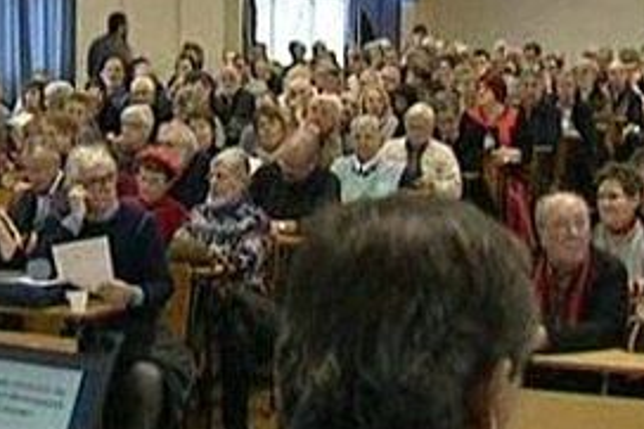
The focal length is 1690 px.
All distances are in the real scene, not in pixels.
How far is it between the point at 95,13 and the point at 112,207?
860 centimetres

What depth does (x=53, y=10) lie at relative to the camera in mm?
12991

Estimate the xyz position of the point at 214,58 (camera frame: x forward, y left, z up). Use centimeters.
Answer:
(1569, 99, 144)

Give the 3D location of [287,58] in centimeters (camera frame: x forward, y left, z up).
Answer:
(1707, 34, 157)

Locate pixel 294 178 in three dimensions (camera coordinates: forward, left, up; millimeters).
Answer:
(7433, 119, 156)

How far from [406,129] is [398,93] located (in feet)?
8.47

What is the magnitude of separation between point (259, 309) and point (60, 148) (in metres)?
1.32

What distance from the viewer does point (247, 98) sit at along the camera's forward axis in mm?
11371

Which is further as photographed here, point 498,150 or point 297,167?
point 498,150

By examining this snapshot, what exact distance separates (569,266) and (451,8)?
18867mm

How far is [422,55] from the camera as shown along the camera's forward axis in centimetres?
1332

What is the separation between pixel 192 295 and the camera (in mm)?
6052

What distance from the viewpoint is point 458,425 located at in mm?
1234

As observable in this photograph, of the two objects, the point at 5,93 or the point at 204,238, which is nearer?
the point at 204,238

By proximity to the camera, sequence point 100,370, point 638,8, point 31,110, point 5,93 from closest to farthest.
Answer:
point 100,370, point 31,110, point 5,93, point 638,8

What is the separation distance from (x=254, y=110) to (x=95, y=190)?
4.65 meters

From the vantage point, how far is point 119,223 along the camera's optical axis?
544cm

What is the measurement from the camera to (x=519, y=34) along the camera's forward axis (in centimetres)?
2294

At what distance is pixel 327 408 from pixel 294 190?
6.16 meters

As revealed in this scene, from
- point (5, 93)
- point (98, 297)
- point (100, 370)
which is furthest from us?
point (5, 93)

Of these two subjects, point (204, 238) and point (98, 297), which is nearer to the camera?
point (98, 297)

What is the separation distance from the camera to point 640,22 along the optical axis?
22146mm

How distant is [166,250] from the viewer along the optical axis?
576cm
